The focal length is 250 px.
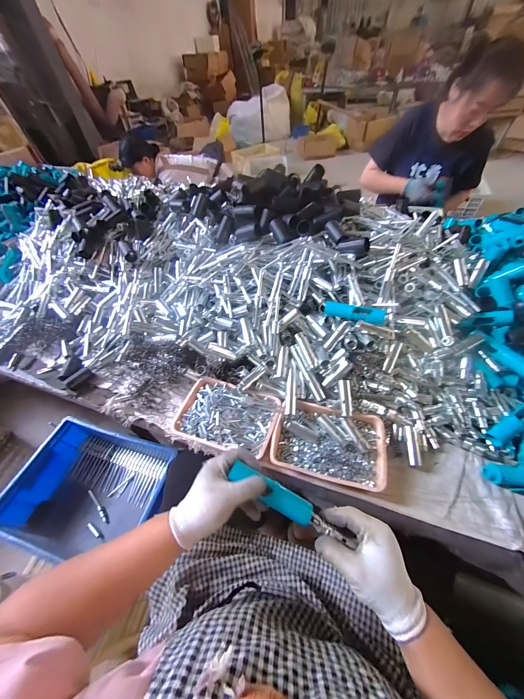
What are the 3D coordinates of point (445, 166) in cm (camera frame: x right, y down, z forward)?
(83.4, -83.4, 113.1)

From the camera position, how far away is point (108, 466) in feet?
2.643

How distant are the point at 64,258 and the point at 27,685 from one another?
86.3 centimetres

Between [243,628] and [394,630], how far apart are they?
17.1 centimetres

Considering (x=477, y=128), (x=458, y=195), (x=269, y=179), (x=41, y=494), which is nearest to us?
(x=269, y=179)

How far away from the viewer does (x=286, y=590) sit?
436mm

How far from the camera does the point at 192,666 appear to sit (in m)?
0.209

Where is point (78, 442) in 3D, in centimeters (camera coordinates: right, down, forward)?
(-60.4, 30.5, 81.7)

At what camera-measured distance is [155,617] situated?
44.8 centimetres

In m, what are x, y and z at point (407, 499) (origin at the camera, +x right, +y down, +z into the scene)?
(0.256, 0.265, 0.439)

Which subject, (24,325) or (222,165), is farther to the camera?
(222,165)

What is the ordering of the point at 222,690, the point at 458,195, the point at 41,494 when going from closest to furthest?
the point at 222,690 → the point at 41,494 → the point at 458,195

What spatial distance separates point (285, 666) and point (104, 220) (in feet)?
3.167

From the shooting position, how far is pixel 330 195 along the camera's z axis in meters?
0.642

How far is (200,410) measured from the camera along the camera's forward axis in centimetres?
53.0

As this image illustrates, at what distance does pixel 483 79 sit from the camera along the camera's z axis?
86.2 centimetres

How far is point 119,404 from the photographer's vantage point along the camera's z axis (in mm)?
583

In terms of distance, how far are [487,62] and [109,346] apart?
152.5 cm

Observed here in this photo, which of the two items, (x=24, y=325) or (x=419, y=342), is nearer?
(x=419, y=342)

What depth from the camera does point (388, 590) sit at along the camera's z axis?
11.10 inches

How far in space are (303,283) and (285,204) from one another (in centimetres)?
21.3

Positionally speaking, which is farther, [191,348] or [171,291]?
[171,291]

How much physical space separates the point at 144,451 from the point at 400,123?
1.761 meters
